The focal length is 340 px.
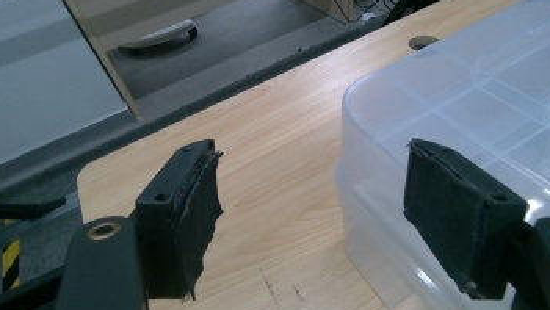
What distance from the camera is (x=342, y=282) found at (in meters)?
0.31

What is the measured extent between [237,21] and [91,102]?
0.99 meters

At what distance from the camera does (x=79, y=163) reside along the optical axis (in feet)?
4.46

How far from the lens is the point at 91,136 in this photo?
1428 mm

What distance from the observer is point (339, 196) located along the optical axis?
25.9cm

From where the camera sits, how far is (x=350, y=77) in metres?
0.51

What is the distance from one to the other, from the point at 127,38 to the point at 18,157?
0.63 meters

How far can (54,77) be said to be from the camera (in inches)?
48.03

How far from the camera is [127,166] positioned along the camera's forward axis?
45.1 centimetres

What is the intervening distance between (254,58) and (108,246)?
5.561ft

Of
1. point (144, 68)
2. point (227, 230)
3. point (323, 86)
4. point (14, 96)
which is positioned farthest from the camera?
point (144, 68)

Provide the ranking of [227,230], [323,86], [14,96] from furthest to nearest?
[14,96]
[323,86]
[227,230]

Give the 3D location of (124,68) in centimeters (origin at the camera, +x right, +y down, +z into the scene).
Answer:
(-80.4, -46.6, 180.1)

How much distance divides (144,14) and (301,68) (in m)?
1.00

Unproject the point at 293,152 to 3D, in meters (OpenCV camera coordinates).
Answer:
(0.024, -0.003, 0.425)

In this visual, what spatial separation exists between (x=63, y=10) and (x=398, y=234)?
4.283 feet

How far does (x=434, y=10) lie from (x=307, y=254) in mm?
514

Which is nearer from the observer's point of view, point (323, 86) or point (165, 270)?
point (165, 270)

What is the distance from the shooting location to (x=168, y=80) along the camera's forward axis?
166.5cm

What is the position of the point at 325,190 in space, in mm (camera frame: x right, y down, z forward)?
(56, 39, 382)

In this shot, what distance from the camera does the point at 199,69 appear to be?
5.539 feet

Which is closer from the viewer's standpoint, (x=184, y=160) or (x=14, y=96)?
(x=184, y=160)
